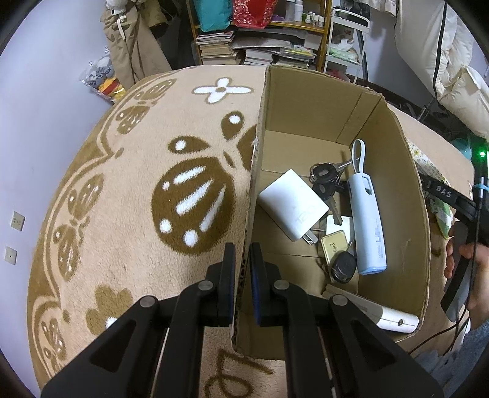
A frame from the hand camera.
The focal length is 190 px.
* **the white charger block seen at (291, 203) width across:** 60 mm
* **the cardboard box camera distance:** 212 mm
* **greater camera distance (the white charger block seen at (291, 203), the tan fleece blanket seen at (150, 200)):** The tan fleece blanket
